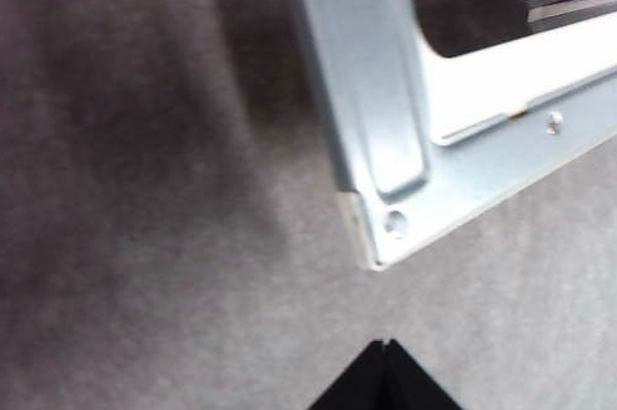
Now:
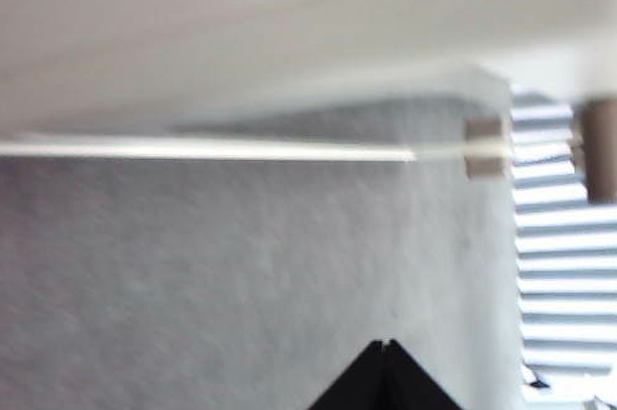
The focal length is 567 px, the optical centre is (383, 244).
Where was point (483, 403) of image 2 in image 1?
out of view
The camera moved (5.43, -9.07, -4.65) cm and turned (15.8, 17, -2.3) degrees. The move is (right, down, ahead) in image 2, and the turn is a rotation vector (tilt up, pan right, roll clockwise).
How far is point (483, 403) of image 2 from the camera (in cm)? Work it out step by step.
Same point in image 1: out of view, so can't triangulate
Estimated depth ≈ 63.7 cm
